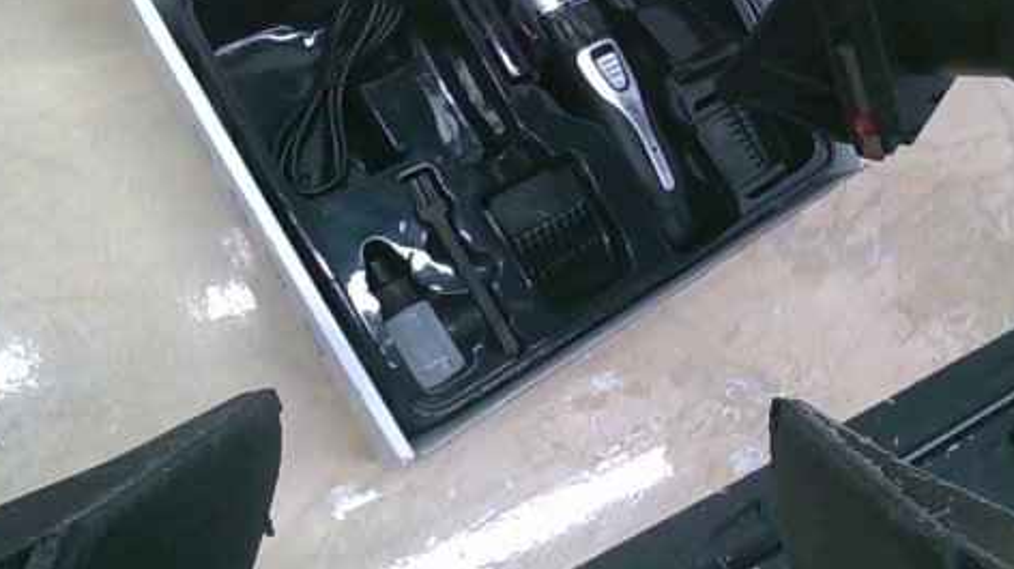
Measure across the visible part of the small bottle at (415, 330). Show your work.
Actual size ≈ 5.4 cm
Edges: (372, 260), (445, 378)
Size in the image = sqrt((445 - 372)^2 + (378 - 260)^2) = 139 px
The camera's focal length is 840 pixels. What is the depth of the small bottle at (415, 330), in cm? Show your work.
Distance = focal length * actual size / size in the image = 840 * 5.4 / 139 = 32.6 cm
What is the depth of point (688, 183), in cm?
40.0
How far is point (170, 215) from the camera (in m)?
0.347
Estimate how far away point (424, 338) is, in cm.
32.4
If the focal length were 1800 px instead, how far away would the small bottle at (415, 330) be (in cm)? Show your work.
Distance = focal length * actual size / size in the image = 1800 * 5.4 / 139 = 69.9 cm
